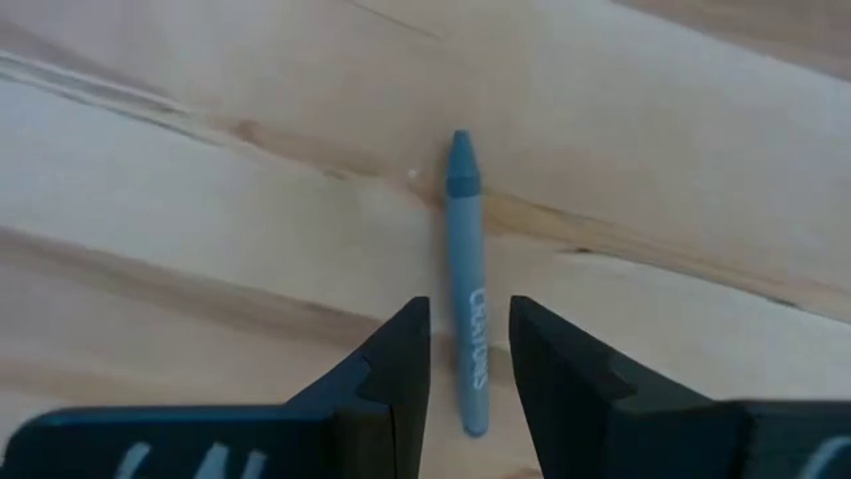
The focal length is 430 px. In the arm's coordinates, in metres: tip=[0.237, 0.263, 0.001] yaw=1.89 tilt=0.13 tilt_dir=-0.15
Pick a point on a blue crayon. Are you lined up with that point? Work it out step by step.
Blue crayon: pixel (464, 280)
Spot straight below the gripper: (475, 310)
Gap right in the image ≈ -0.003 m
Gap up in the image ≈ 0.008 m
Image right, in the arm's axes = (cos(yaw), sin(yaw)) = (cos(1.89), sin(1.89)) = (-0.314, 0.949)
Image up, in the arm's axes = (-sin(yaw), cos(yaw)) = (-0.949, -0.314)
Move = gap right × image right + gap up × image up = -0.003 × (-0.314, 0.949) + 0.008 × (-0.949, -0.314) = (-0.007, -0.005) m
New position = tip + move = (0.237, 0.263) + (-0.007, -0.005) = (0.230, 0.258) m
Length of the move = √((-0.007)² + (-0.005)²) = 0.009 m
Lined up (within 0.02 m)? 0.009 < 0.02, so yes
